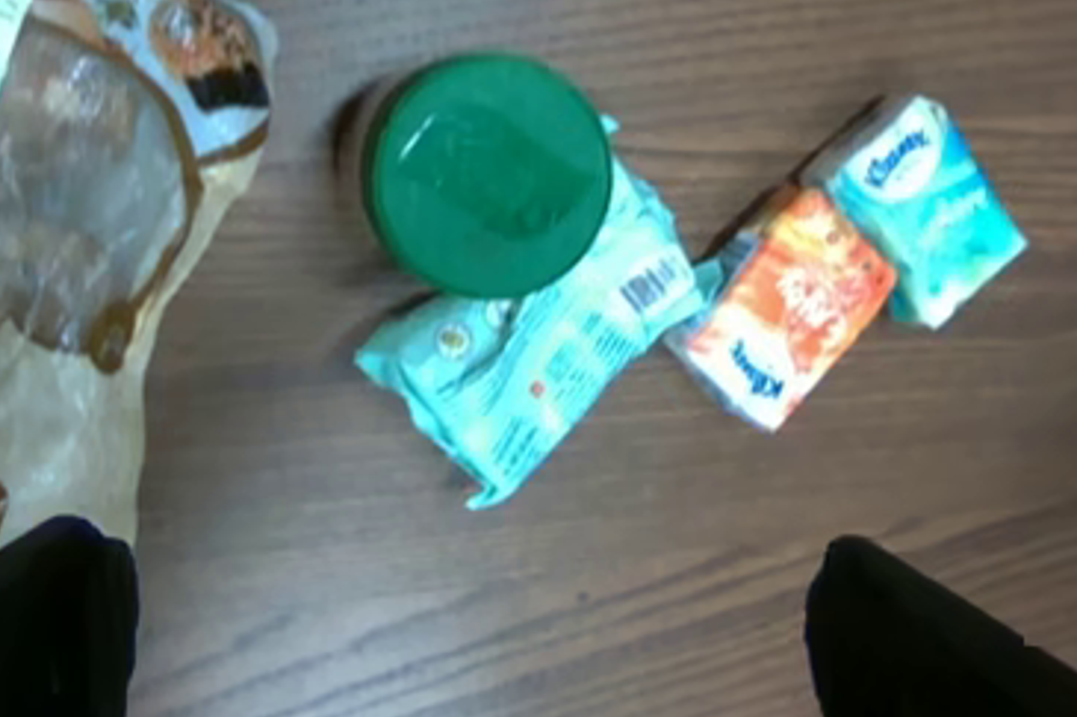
Would a 4 cm slot accommodate the green round lid widthwise?
No.
What's the z-distance of the pale green package from the camera? Round it.
31 cm.
Please tell me the depth of the green round lid as seen from the camera. Round it.
25 cm.
